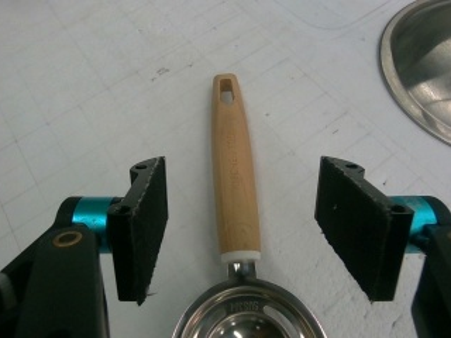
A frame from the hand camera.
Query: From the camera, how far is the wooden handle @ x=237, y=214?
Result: Approx. 15.8 cm
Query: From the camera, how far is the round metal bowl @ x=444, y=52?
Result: Approx. 20.8 cm
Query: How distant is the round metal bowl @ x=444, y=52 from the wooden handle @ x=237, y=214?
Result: Approx. 18.6 cm
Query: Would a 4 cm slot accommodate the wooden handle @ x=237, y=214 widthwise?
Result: Yes
